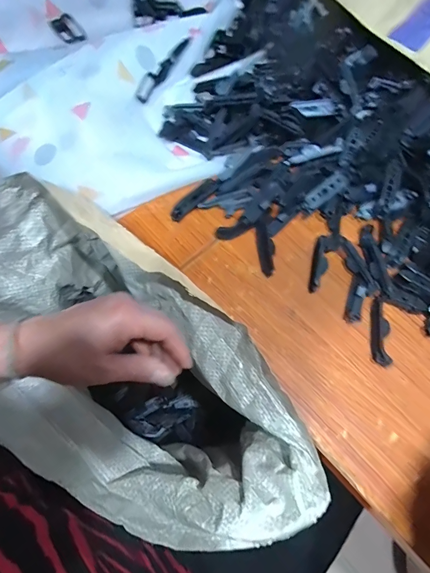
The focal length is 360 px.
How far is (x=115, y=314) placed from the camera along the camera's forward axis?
0.28 metres

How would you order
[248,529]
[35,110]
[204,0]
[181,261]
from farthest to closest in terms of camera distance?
1. [204,0]
2. [35,110]
3. [181,261]
4. [248,529]

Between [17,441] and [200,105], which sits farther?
[200,105]

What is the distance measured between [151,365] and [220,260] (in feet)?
0.54

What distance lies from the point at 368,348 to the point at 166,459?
0.892ft

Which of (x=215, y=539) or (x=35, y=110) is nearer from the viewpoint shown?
(x=215, y=539)

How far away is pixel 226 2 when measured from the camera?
55.3cm

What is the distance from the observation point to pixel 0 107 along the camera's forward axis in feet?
1.57

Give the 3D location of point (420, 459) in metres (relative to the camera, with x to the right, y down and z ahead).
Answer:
(0.198, 0.166, 0.344)

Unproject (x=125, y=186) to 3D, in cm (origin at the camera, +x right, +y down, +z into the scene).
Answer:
(-10.8, -12.1, 43.1)

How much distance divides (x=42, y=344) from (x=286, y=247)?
0.935 ft

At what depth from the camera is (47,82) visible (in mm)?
473

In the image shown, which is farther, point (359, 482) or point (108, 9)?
point (108, 9)

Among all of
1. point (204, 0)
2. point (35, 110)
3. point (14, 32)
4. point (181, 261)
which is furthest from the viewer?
point (204, 0)

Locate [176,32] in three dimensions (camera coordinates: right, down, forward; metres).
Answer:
(-0.055, -0.365, 0.514)

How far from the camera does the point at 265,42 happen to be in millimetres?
533

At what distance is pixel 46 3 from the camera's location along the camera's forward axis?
52.7 cm

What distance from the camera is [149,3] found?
58.0cm

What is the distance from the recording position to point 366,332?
391mm

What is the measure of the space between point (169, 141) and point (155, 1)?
0.29 m

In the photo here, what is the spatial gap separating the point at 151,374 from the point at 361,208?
322mm

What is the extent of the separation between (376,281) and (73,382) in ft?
1.08

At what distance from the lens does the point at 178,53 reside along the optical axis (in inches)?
20.48
